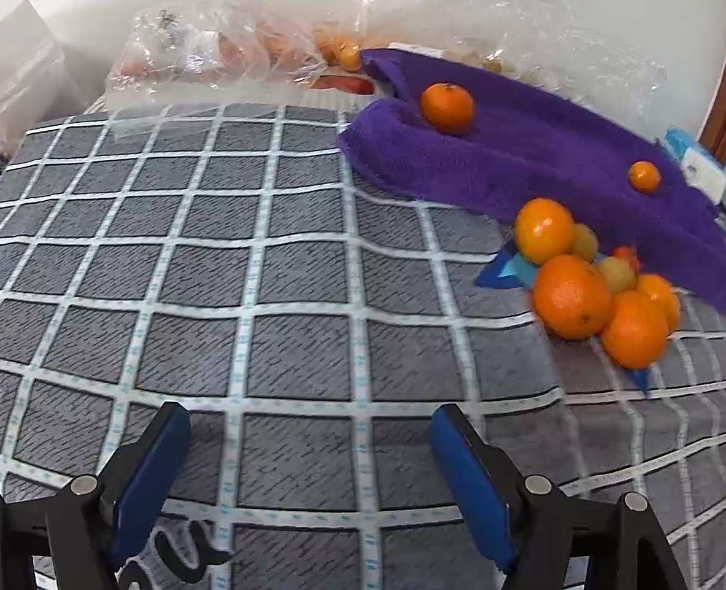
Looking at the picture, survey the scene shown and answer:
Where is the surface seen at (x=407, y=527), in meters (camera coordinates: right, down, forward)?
(0.015, 0.069, 0.098)

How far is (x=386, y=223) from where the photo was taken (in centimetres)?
19.1

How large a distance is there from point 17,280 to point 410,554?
0.672ft

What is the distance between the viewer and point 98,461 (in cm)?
9.1

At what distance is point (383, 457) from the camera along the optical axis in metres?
0.113

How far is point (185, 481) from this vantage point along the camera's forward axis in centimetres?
9.5

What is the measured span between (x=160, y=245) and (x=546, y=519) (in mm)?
177

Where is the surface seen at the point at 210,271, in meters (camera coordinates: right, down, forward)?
(-0.065, -0.010, 0.153)

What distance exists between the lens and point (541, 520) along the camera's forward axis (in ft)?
0.202

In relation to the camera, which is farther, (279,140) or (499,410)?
(279,140)

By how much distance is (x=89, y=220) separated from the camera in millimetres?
161

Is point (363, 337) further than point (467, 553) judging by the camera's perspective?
Yes

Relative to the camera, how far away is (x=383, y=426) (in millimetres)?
120

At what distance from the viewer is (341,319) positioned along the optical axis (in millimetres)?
143

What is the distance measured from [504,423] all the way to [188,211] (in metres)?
0.173

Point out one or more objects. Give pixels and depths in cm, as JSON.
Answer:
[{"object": "bedspread", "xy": [194, 282], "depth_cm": 14.8}, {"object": "towel", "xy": [532, 153], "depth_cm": 27.1}]

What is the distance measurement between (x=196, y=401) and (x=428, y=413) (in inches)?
3.14

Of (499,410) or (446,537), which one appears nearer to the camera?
(446,537)
